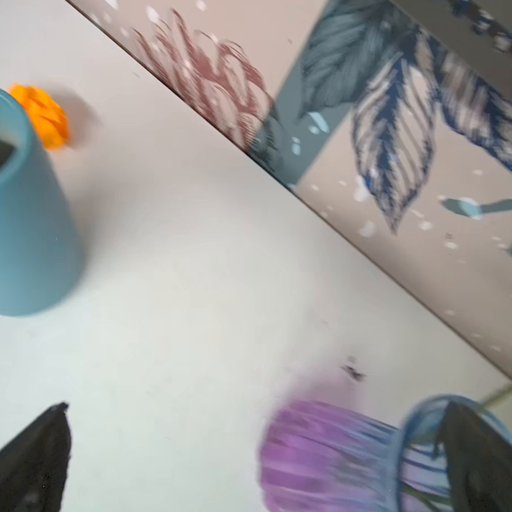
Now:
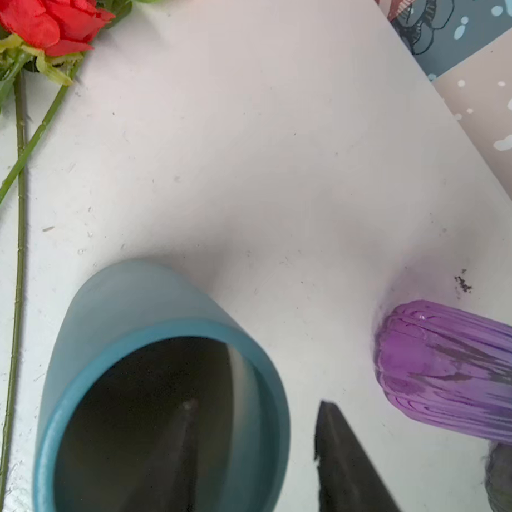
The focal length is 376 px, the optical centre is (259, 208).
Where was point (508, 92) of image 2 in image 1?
[350, 188]
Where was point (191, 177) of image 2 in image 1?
[49, 329]
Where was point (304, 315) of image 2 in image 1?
[179, 445]
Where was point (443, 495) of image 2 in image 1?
out of view
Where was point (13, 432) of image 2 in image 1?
out of view
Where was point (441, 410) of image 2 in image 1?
out of view
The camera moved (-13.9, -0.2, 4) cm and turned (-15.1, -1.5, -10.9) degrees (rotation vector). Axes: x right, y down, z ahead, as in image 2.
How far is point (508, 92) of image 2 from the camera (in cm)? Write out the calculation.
In image 1: (350, 188)
Lens distortion: small, but non-square pixels can throw off triangulation
Depth ~ 43.2 cm
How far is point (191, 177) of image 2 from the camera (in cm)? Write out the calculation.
In image 1: (49, 329)
Lens distortion: small, but non-square pixels can throw off triangulation
Depth ~ 33.6 cm
